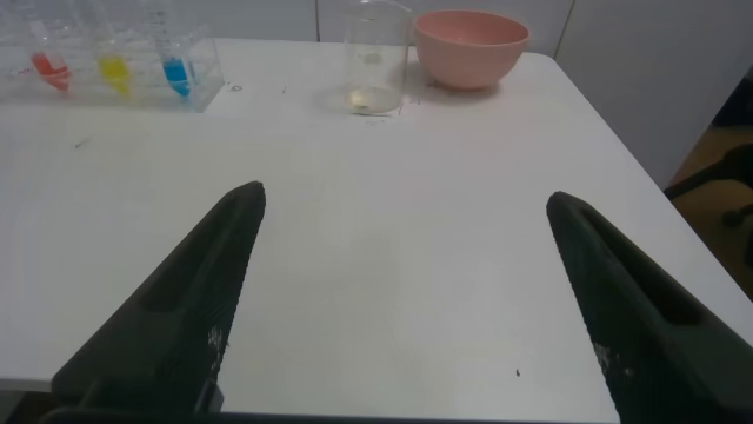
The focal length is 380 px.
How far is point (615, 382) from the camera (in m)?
0.08
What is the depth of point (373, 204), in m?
0.34
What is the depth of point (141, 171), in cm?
36.2
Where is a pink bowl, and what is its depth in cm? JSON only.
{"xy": [472, 53], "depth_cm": 44.1}
